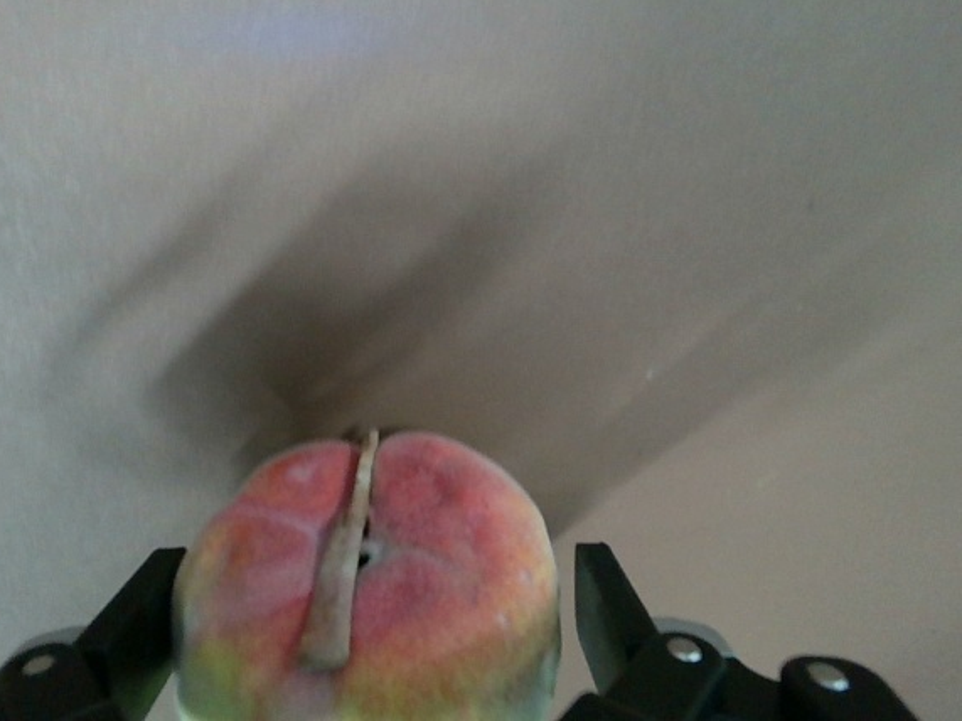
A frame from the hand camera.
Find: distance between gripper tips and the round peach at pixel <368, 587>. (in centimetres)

~4.7 cm

